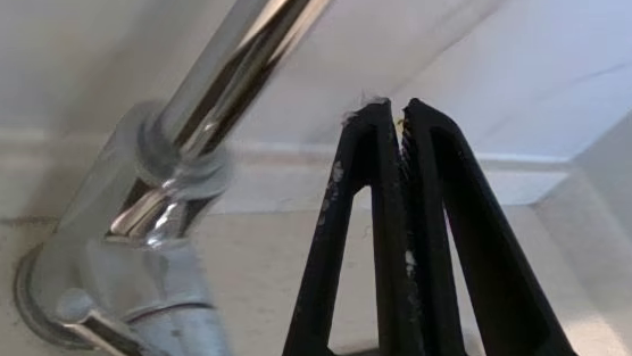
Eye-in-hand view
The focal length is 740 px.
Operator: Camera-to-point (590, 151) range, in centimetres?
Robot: About 58.8 cm from the camera.
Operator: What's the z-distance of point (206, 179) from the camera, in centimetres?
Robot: It's roughly 26.0 cm from the lens.
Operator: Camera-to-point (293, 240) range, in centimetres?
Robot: That's 46.1 cm.
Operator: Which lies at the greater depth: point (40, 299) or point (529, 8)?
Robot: Point (529, 8) is farther.
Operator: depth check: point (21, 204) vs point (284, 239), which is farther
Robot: Looks like point (284, 239).
